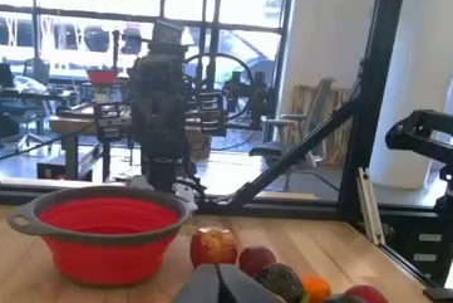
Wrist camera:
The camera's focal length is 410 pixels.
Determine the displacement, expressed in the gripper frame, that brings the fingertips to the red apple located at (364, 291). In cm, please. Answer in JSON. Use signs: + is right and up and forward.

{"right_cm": 18.6, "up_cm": -17.8, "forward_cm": 29.2}

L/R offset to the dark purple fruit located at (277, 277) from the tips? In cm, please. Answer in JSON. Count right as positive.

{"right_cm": 8.8}

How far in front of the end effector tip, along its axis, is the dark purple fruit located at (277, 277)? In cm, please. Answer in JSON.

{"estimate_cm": 28.9}

